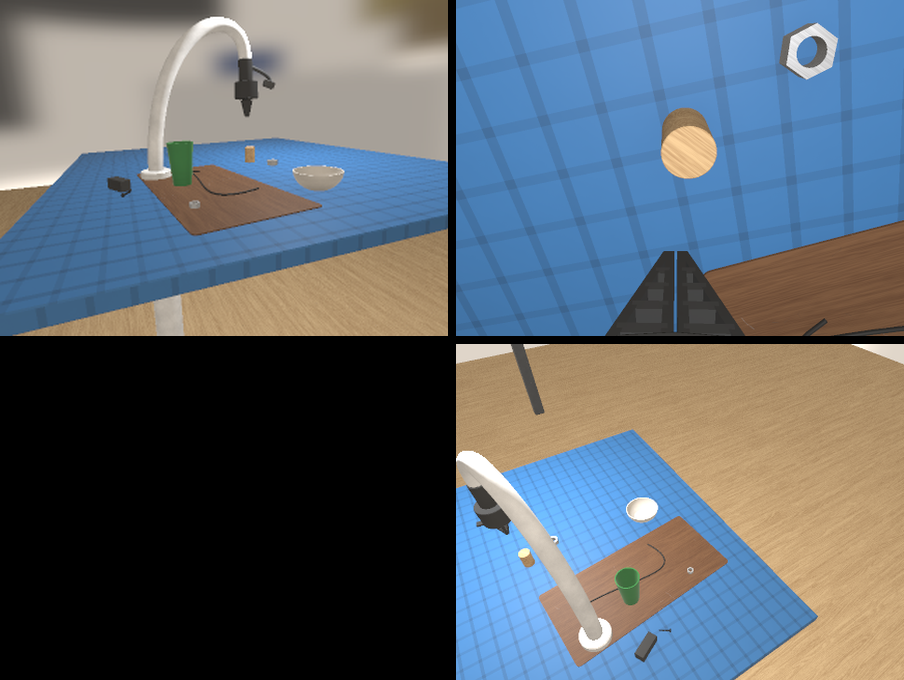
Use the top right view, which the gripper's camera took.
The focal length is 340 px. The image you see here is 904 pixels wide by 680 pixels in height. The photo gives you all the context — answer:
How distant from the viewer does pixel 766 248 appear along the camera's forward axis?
1.045 ft

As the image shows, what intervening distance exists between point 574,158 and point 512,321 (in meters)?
0.195

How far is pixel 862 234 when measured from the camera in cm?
31.3

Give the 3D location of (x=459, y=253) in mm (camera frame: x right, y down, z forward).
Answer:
(-205, 79, 309)

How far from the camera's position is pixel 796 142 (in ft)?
0.921

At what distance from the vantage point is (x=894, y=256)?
0.323m

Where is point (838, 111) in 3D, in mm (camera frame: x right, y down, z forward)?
(124, -44, 272)

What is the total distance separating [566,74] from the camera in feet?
0.832

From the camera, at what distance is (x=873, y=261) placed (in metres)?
0.325

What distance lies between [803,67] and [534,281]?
29.9cm

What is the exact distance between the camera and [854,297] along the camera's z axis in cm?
34.0

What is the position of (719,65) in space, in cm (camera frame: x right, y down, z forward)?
(2.9, -7.7, 25.5)

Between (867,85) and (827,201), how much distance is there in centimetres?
10.0

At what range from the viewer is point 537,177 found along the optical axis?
284 mm

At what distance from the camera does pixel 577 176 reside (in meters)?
0.284

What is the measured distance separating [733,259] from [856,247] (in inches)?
4.40
